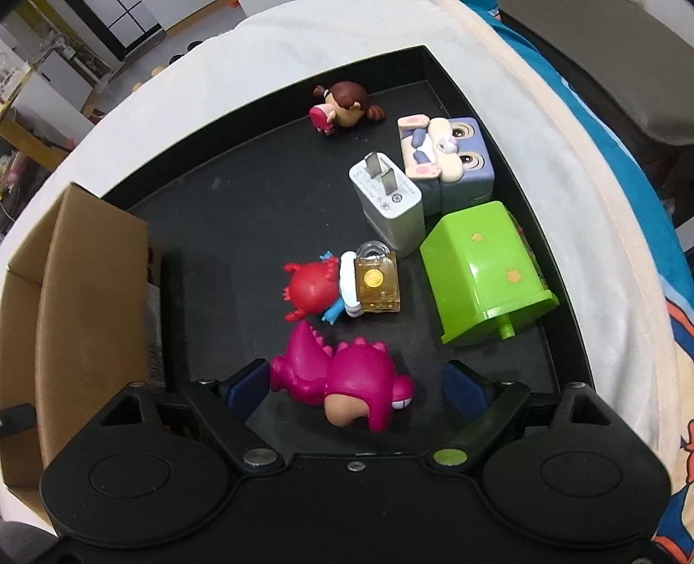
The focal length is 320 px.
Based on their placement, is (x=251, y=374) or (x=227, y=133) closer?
(x=251, y=374)

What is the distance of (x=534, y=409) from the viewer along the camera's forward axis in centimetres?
8.0

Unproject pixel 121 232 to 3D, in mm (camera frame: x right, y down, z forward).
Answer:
(-147, -34, 162)

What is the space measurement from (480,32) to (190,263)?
0.310m

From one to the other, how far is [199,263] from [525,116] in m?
0.248

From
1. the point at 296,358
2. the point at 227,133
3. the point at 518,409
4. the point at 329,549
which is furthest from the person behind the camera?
the point at 227,133

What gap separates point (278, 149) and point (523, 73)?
200 millimetres

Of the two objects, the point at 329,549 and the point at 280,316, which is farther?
the point at 280,316

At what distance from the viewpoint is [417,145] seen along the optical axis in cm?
15.0

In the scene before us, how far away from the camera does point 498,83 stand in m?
0.190

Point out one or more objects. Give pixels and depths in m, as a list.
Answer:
- black tray (243, 208): 0.214 m
- small perfume bottle (376, 282): 0.150 m
- brown-haired doll (343, 109): 0.192 m
- purple rabbit cube (447, 161): 0.143 m
- white charger plug (388, 204): 0.137 m
- green box (486, 269): 0.116 m

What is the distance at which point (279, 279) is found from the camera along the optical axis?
0.620 ft

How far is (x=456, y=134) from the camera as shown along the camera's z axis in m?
0.149

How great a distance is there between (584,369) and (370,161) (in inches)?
5.28

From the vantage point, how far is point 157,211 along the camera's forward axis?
242mm

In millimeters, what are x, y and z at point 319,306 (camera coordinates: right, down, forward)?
(-18, 10, 156)

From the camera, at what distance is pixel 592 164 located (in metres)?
0.152

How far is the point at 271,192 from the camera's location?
212 mm
